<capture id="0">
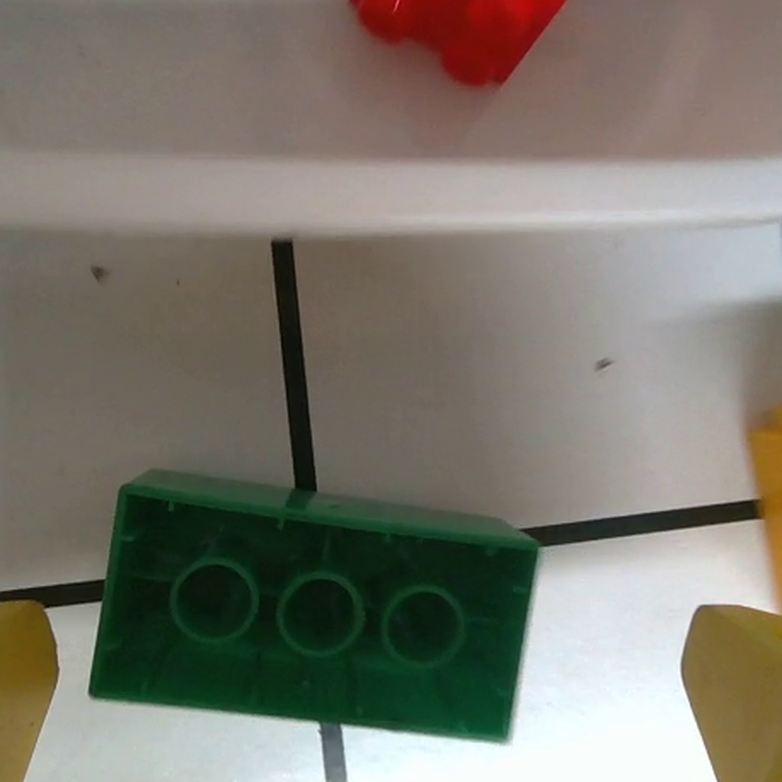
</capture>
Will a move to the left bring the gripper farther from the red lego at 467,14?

Yes.

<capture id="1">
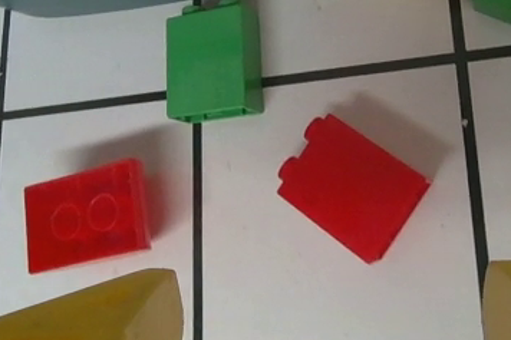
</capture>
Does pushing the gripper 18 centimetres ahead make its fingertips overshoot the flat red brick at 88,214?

Yes.

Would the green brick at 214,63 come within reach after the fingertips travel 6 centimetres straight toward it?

No.

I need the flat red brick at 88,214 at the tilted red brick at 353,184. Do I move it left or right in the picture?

Right.

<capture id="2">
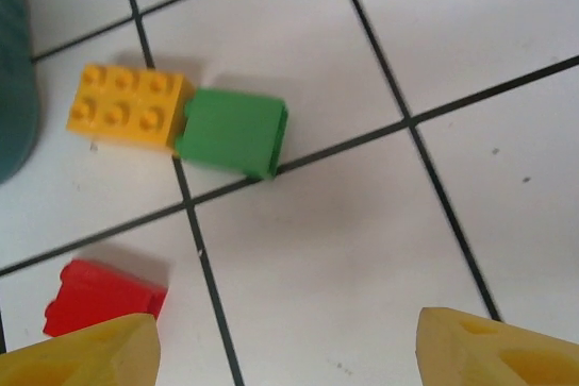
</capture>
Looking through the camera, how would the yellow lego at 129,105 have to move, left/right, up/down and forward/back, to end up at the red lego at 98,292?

Left by 0.9 centimetres, then down by 7.6 centimetres, then back by 0.9 centimetres.

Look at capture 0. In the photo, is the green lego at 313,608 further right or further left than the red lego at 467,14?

Left.

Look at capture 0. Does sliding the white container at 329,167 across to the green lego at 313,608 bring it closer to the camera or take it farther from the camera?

Farther.

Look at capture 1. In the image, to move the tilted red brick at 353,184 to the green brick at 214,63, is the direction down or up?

Up.

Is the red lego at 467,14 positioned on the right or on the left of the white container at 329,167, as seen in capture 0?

Right.

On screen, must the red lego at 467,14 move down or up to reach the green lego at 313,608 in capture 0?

Down.

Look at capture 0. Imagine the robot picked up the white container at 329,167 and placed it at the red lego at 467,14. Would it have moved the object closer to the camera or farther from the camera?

Farther.

